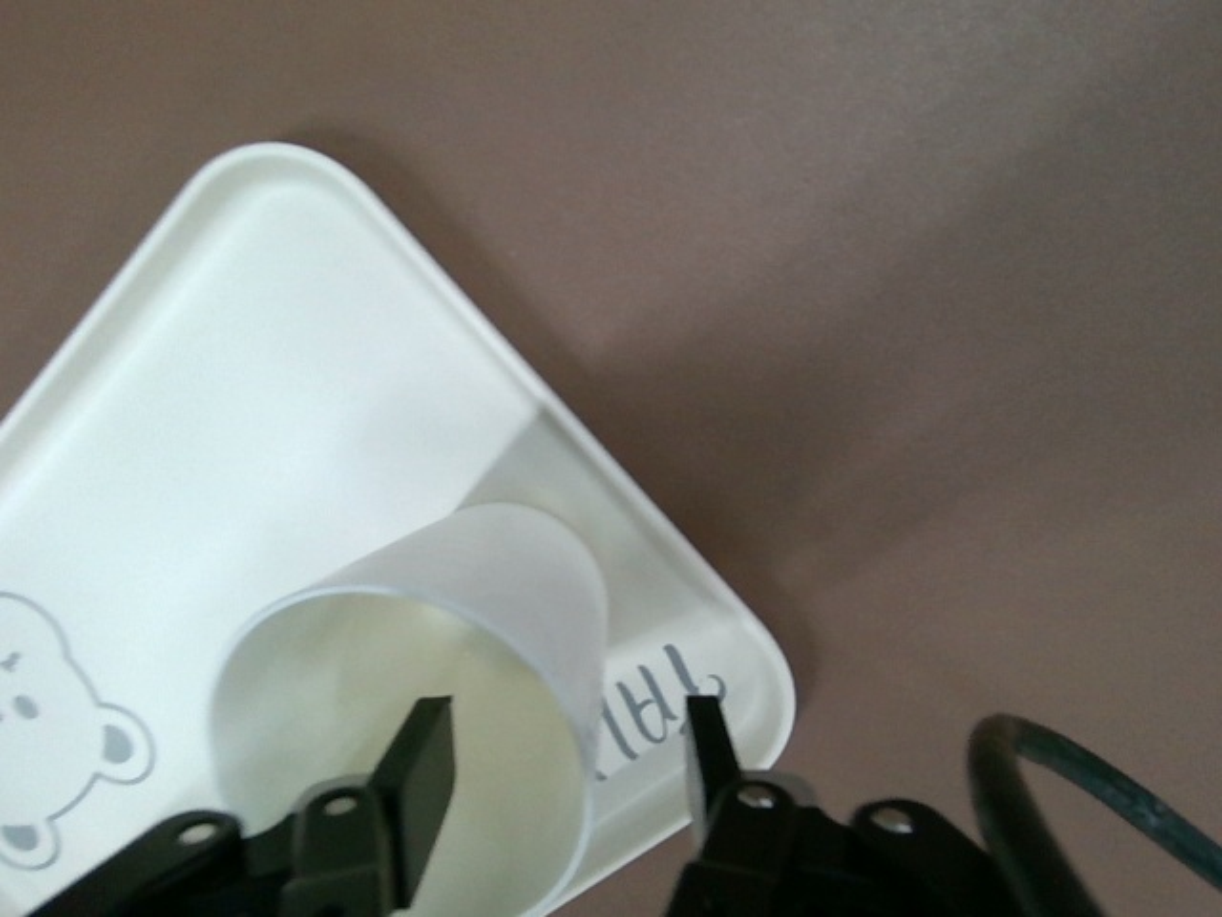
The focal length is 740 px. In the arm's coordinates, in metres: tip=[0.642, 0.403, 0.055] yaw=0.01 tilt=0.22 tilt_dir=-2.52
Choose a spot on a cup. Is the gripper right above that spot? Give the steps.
Cup: at (501, 583)
Spot straight below the gripper: (608, 625)
Offset right in the image: about -0.012 m
Offset up in the image: about 0.036 m
Image right, in the arm's axes = (cos(yaw), sin(yaw)) = (cos(0.01), sin(0.01)) = (1.000, 0.010)
Image up, in the arm's axes = (-sin(yaw), cos(yaw)) = (-0.010, 1.000)
Move = offset right * image right + offset up * image up = -0.012 * (1.000, 0.010) + 0.036 * (-0.010, 1.000) = (-0.012, 0.036) m
Goal = tip + move = (0.642, 0.403) + (-0.012, 0.036) = (0.630, 0.439) m
Length of the move = sqrt((-0.012)^2 + 0.036^2) = 0.038 m
Lined up (within 0.02 m)? 0.038 >= 0.02, so no
